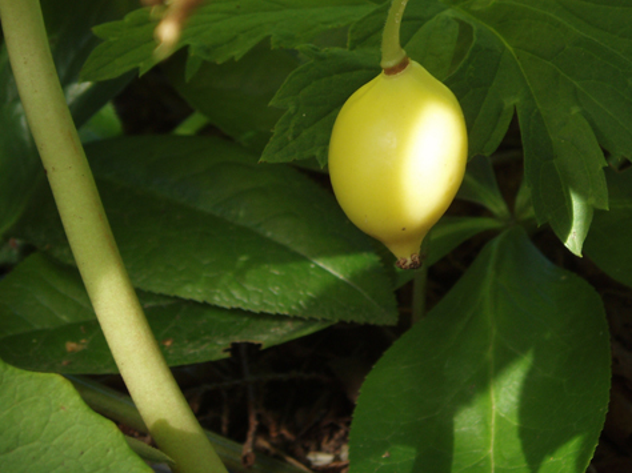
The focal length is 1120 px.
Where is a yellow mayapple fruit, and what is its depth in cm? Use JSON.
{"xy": [399, 157], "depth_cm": 23.0}
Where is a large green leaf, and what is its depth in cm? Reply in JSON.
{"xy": [522, 69], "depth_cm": 28.1}
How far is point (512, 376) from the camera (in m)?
0.310
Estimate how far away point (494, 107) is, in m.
0.281
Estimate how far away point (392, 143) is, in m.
0.231
